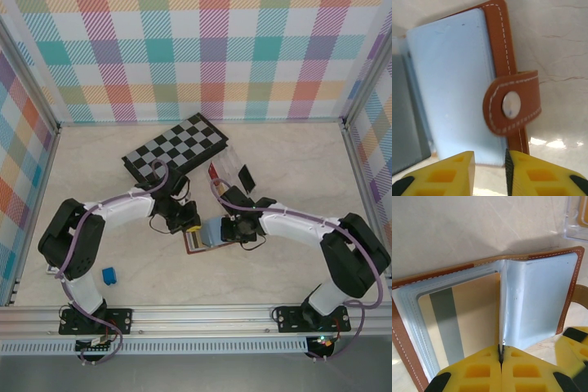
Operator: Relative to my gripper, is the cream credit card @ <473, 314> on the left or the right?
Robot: left
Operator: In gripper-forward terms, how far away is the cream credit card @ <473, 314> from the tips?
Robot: 35 mm
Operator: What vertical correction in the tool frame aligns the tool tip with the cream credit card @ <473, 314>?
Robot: up 5 mm
